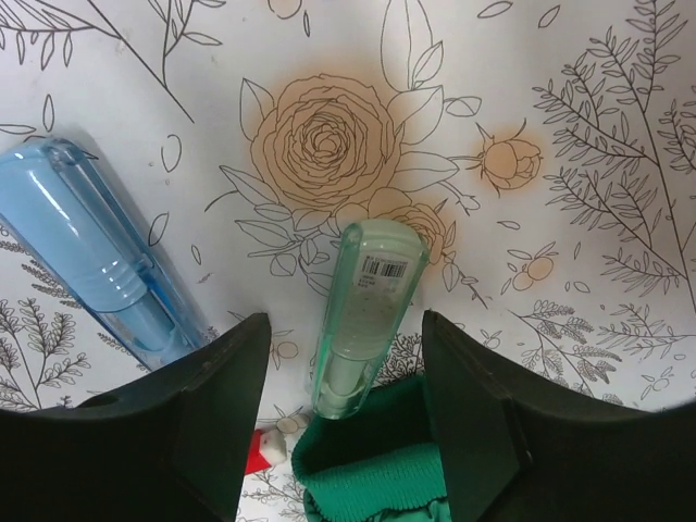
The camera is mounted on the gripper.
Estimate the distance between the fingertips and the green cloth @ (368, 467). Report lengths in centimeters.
5.6

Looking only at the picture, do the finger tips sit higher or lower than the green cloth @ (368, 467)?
higher

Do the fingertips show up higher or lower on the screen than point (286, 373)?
higher

